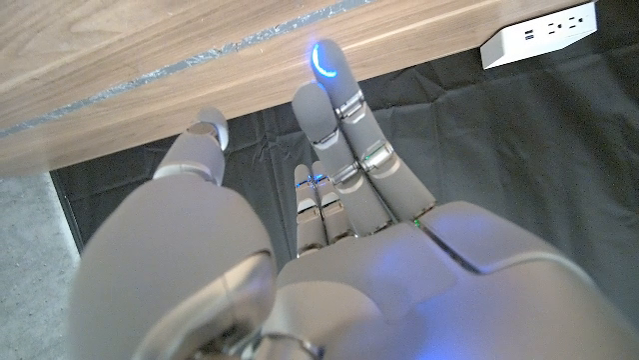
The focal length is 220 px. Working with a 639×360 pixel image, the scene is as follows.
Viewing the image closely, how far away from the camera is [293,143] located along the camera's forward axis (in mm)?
556

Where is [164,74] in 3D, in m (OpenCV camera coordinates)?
(-0.211, -0.143, 0.310)

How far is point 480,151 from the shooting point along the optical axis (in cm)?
46.3

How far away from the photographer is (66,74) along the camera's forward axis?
0.266m

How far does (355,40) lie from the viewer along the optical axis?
12.90 inches

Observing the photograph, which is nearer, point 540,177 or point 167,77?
point 167,77

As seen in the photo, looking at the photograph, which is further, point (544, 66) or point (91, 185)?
point (91, 185)

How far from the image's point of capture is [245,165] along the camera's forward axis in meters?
0.595

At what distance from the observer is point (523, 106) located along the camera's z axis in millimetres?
446

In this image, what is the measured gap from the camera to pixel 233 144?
59.3cm

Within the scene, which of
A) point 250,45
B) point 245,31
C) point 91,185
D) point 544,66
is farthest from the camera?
point 91,185

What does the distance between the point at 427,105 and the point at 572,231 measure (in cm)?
37.1

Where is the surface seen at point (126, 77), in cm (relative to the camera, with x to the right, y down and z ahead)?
(-25.4, -13.3, 29.8)

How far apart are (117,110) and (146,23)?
0.812ft

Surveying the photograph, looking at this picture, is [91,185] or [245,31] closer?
[245,31]

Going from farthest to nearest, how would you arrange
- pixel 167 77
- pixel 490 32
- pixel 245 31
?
pixel 490 32
pixel 167 77
pixel 245 31

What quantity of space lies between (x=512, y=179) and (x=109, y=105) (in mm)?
759

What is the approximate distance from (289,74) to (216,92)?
13.6cm

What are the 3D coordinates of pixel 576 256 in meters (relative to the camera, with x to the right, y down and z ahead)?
(0.533, 0.132, 0.452)

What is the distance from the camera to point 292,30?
0.904 ft

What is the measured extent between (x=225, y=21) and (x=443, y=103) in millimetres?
434

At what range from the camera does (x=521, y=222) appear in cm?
46.2

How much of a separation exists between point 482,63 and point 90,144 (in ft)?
2.925
